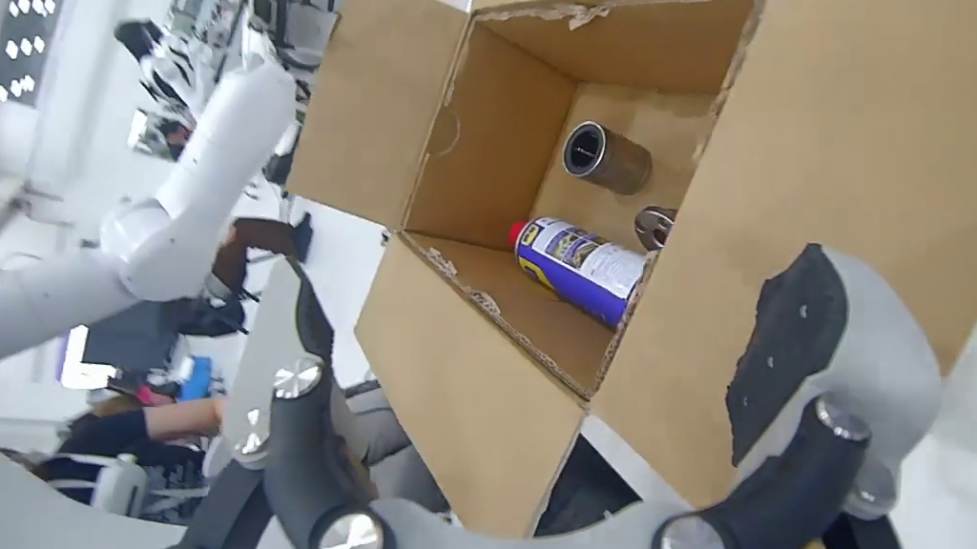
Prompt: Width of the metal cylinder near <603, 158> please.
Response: 48 mm

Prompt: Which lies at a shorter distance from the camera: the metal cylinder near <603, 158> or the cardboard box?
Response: the cardboard box

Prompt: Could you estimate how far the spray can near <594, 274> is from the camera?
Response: 382 mm

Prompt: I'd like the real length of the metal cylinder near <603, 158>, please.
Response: 84 mm

